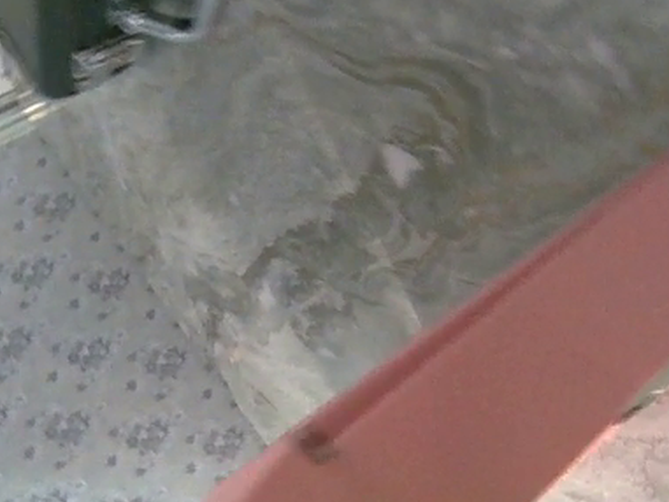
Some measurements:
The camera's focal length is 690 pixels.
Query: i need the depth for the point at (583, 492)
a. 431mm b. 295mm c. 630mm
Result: b
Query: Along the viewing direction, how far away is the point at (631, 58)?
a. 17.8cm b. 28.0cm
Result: a
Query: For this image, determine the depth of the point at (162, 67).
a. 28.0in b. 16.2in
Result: b
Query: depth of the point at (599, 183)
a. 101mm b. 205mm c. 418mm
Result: b
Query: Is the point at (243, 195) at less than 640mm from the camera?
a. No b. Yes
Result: b
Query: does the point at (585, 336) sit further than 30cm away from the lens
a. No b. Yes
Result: a
